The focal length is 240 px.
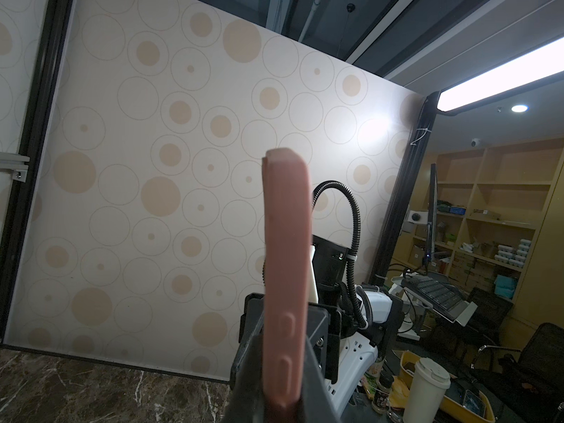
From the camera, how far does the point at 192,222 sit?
2.241 ft

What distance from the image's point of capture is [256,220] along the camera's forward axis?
713mm

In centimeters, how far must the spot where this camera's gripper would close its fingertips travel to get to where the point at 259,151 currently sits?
63.8

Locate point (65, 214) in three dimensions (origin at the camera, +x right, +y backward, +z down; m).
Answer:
(-0.586, -0.627, 0.007)

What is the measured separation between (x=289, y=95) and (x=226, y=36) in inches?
8.79

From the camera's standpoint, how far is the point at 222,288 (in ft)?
2.357

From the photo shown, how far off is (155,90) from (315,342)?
0.701m

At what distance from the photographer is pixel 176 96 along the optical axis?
0.641 m

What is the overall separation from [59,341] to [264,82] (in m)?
0.899

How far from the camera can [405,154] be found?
762mm

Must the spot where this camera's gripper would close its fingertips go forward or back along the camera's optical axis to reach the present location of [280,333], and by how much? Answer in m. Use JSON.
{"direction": "back", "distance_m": 0.034}

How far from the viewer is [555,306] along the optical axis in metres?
2.439

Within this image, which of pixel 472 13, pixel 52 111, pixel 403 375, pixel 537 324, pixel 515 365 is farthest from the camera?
pixel 537 324

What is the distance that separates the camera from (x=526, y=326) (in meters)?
2.595

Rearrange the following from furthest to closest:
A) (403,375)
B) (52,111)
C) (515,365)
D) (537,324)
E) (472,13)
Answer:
(537,324) → (515,365) → (472,13) → (403,375) → (52,111)

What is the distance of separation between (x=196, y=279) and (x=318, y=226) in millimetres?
397

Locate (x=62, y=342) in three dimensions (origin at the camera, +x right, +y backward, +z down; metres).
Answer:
(-0.622, -0.656, 0.347)

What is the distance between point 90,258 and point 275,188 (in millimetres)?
808

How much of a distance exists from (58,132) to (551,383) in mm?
3256

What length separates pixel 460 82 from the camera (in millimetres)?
608

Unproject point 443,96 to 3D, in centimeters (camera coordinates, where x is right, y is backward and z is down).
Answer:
(44.3, -66.1, -29.5)

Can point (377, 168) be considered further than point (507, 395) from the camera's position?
No

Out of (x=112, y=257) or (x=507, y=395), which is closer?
(x=112, y=257)

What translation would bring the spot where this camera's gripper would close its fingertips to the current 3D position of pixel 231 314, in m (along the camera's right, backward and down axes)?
(-0.154, -0.638, 0.249)

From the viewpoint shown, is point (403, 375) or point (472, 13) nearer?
point (403, 375)

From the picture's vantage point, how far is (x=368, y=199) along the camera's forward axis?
0.765 metres

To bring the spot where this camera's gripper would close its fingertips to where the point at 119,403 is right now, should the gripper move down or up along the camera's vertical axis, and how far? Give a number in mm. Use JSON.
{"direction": "down", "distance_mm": 355}
